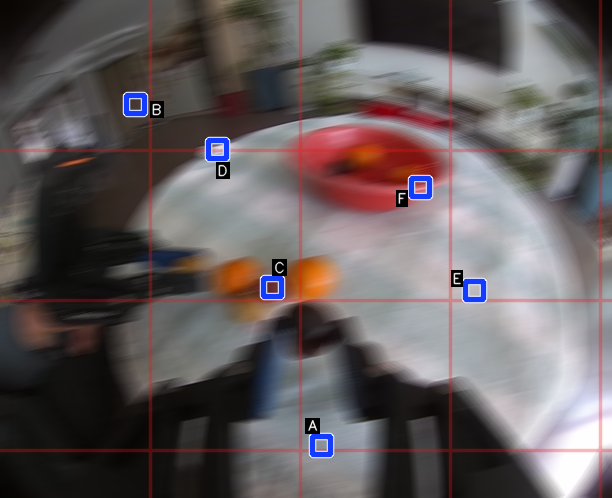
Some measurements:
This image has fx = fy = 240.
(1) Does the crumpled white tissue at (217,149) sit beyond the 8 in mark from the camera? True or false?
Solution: True
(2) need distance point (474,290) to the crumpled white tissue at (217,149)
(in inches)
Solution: ~18.5 in
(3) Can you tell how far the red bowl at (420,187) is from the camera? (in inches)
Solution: ~7.7 in
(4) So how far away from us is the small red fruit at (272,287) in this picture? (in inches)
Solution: ~7.4 in
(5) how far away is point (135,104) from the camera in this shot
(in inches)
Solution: ~132.0 in
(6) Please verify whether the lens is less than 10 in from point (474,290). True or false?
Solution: True
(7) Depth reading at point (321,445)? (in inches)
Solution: ~4.9 in
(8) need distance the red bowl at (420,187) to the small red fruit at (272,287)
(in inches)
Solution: ~6.4 in
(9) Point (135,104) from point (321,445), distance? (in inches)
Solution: ~252.6 in
